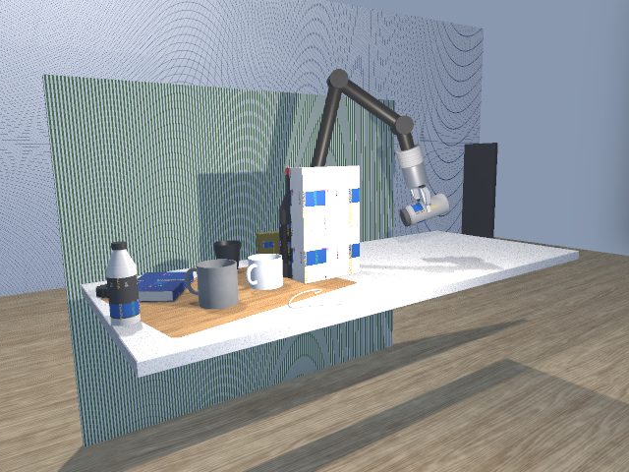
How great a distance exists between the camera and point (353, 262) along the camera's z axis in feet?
4.253

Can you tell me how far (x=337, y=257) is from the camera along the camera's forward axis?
4.133 feet

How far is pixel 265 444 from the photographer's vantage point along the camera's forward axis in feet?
5.159

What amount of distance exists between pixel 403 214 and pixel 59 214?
108.7 cm

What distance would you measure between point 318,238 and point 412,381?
3.599 ft

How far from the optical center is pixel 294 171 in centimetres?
118.6

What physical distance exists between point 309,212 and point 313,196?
0.045 m

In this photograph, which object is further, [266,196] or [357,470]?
[266,196]

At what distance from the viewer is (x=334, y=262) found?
125.6cm

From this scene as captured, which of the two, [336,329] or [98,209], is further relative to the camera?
[336,329]

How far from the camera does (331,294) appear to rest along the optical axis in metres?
1.108

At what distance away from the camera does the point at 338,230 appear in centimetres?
125.0

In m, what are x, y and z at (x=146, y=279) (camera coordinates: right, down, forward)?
(-0.433, 0.113, 1.176)

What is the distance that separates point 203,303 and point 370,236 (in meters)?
1.306

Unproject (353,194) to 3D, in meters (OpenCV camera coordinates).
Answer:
(0.107, -0.115, 1.266)

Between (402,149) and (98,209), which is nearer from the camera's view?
(402,149)

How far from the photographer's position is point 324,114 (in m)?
1.366

